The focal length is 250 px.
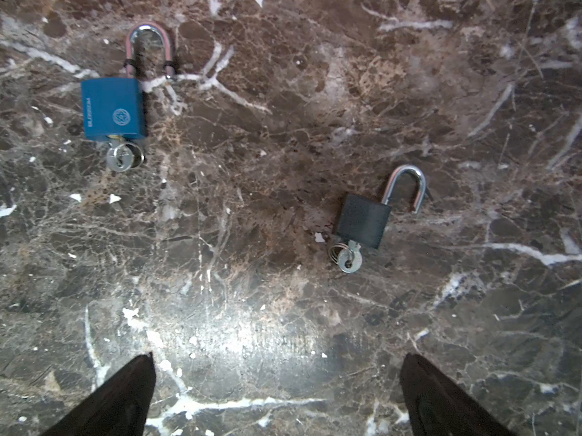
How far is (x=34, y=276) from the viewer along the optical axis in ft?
0.564

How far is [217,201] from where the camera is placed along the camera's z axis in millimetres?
175

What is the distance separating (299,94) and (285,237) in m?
0.093

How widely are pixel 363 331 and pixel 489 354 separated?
0.088 meters

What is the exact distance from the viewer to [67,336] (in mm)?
173

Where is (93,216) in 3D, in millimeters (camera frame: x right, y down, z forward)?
(-144, -1, 173)

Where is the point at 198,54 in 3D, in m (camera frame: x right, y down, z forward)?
(-0.065, -0.106, 0.173)

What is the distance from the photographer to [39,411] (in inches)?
6.81

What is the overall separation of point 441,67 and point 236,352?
0.233m

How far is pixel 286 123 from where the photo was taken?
17.5 cm

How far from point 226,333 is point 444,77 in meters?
0.224

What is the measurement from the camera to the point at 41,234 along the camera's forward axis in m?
0.172

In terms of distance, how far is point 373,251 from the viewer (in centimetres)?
17.8

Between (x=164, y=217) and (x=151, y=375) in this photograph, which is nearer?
(x=151, y=375)

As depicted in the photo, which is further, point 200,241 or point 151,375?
point 200,241

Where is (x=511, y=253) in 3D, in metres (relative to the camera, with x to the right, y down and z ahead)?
(0.151, 0.023, 0.180)

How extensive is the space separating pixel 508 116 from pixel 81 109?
296mm

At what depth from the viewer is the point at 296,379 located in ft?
0.583

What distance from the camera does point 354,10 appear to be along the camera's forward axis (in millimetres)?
176

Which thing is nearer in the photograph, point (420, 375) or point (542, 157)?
point (420, 375)

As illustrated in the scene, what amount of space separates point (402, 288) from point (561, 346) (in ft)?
0.380
